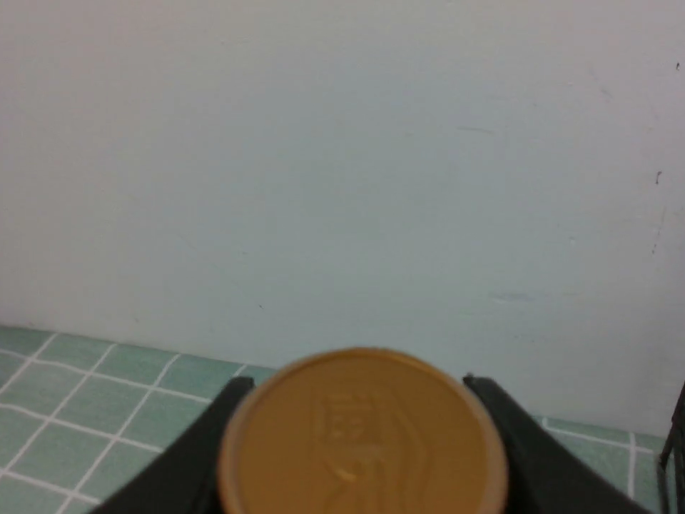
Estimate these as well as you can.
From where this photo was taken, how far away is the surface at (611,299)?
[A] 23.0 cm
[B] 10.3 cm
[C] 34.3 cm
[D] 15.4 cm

C

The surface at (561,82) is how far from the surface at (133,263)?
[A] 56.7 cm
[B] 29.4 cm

B

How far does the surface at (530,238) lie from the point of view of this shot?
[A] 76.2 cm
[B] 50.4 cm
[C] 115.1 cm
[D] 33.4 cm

D

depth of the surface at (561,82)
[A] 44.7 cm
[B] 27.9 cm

B

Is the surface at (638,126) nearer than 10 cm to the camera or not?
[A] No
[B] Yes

A

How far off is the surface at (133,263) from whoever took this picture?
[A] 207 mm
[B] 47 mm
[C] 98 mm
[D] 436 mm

D

